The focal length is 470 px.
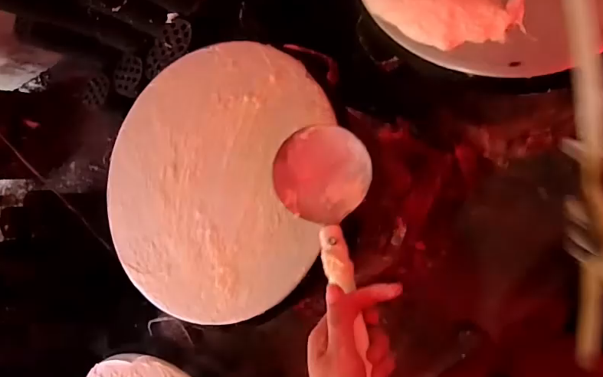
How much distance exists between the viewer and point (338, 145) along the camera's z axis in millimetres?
459

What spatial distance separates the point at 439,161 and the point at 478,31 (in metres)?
0.573

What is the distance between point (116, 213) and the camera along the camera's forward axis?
684 mm

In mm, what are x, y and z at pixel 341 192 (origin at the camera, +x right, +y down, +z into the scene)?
(40, 4, 474)

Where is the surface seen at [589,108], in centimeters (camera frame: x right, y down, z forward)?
(27.9, -8.8, 40.0)

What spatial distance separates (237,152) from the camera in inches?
23.56

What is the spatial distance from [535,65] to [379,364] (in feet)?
1.198

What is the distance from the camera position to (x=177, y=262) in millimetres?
620

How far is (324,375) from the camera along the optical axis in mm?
338

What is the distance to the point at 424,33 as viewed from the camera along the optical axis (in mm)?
524

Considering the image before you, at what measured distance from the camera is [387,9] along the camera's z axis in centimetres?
54.7

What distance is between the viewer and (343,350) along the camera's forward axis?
0.345 meters

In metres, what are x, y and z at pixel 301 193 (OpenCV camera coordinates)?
(0.000, 0.005, 0.473)

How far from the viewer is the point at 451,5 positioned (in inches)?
19.60
